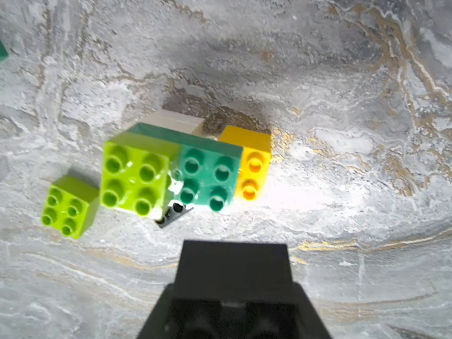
Input: Which horizontal direction does the lime brick near (x=74, y=197) take toward the yellow brick near (x=256, y=141) in this image, right or left?
Output: right
Input: Image-space vertical direction needed to move the lime brick near (x=74, y=197) onto the yellow brick near (x=256, y=141): up or down?
Output: up
Input: Compared with 0.015 m, is the lime brick near (x=74, y=197) narrower?
Output: no
